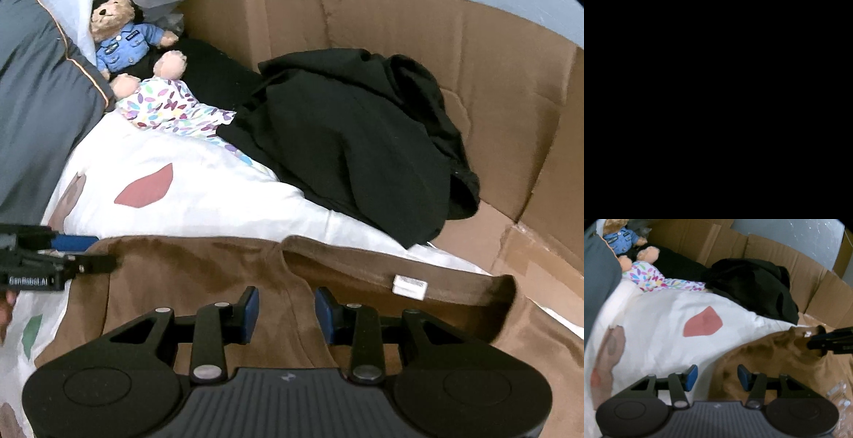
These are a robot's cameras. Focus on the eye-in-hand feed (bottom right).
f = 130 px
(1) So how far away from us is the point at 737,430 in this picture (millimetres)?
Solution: approximately 41 mm
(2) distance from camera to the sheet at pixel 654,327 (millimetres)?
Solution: approximately 180 mm
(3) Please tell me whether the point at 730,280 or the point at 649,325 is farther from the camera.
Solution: the point at 730,280
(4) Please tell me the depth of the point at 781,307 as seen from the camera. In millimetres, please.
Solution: approximately 299 mm
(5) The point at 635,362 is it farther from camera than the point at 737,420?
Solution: yes
